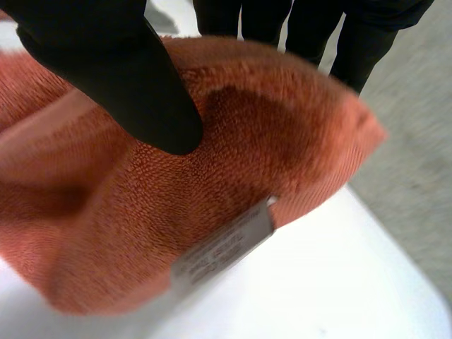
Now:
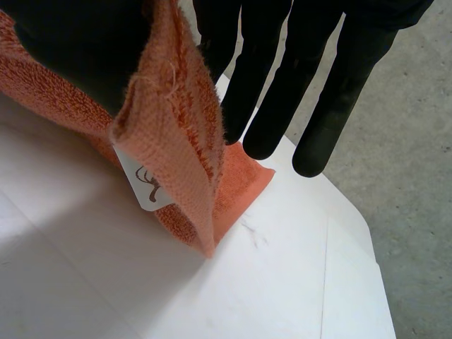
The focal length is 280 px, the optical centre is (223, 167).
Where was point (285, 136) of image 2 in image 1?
[362, 204]
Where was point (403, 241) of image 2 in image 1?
out of view
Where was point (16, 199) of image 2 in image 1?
[153, 310]
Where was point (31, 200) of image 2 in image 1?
[161, 311]
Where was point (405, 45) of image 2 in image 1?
out of view
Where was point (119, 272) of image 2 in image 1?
out of view
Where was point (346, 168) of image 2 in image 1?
[429, 248]
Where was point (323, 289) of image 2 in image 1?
out of view
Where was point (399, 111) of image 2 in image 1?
out of view
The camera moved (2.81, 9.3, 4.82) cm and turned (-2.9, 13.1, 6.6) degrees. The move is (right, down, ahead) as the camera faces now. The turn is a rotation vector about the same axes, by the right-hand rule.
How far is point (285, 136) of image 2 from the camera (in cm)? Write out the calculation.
In image 1: (362, 204)
Lens distortion: small
With the camera's turn undone = (362, 204) rotated by (2.9, -13.1, -6.6) degrees = (291, 176)
Parallax in y = 176 - 136 = 40 px
Pixels from centre = 176 - 167 = 9 px
Depth = (focal length * move down - pixels from centre * move ahead) / parallax = (280 * 9.3 - 9 * 4.82) / 40 = (2604 - 43.38) / 40 = 2560.62 / 40 = 64.0 cm
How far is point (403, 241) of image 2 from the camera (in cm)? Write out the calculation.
In image 1: out of view, so can't triangulate
Estimated depth ≈ 62.5 cm
